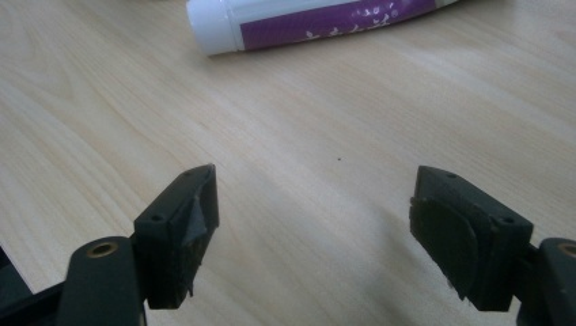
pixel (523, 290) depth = 61 mm.
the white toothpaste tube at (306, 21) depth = 149 mm.
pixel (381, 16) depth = 154 mm.
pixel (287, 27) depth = 149 mm.
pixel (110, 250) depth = 62 mm.
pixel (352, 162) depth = 131 mm.
